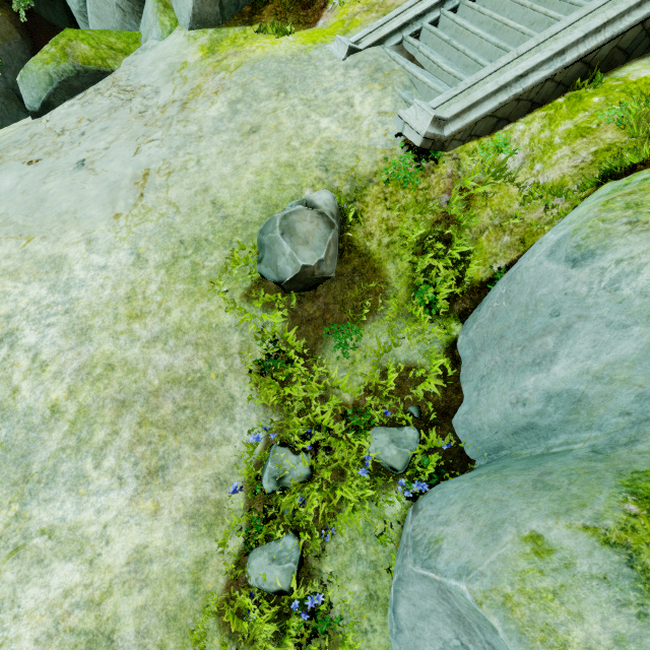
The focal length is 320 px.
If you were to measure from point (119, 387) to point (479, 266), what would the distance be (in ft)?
17.0

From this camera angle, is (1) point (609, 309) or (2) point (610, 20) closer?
(1) point (609, 309)

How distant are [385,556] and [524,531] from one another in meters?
2.30

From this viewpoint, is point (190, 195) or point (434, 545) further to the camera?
point (190, 195)

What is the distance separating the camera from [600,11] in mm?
4598

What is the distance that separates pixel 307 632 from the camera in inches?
139

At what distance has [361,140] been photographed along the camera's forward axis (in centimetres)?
511

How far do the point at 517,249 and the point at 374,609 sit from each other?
5.03 m

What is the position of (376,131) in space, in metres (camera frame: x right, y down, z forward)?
(0.81, -3.06, 5.13)

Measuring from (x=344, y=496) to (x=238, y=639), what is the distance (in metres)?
1.80

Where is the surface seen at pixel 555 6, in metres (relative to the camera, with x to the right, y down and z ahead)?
(3.67, -5.08, 5.18)

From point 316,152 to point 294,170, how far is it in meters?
0.46

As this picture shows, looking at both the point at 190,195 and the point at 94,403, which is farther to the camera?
the point at 190,195

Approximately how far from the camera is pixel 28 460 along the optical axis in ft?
13.0

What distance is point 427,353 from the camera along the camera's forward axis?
4.71 m

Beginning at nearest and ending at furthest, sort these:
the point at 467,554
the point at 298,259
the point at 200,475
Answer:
the point at 467,554 → the point at 298,259 → the point at 200,475

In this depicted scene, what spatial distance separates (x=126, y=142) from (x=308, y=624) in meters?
7.36

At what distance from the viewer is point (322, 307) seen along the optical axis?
476 centimetres

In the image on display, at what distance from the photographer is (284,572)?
3.64 m

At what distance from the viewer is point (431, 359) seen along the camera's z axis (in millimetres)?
4633

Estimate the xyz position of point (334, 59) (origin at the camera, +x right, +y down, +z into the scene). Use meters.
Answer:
(0.17, -4.72, 5.78)

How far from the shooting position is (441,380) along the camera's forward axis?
454cm

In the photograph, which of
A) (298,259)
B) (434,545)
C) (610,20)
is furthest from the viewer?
(610,20)
